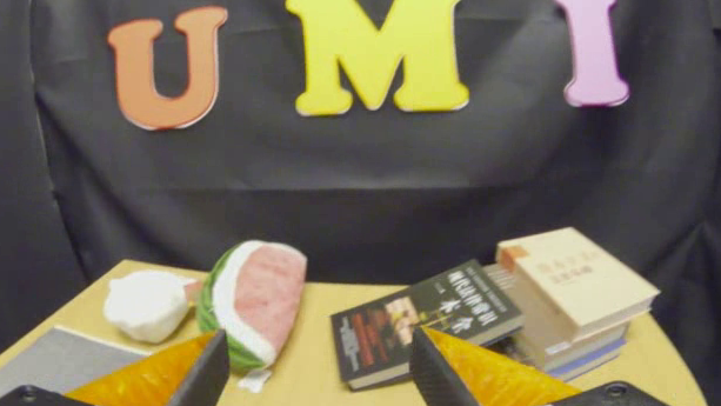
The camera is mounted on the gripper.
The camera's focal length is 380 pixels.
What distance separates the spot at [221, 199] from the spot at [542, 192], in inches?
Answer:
approx. 28.5 inches
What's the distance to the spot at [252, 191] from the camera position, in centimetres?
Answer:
approx. 82.6 centimetres
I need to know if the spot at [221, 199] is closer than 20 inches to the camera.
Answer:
no
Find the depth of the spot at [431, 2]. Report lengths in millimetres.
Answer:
approx. 659 millimetres
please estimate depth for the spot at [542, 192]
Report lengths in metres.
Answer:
approx. 0.765 metres
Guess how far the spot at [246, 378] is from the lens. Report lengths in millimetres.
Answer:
approx. 492 millimetres
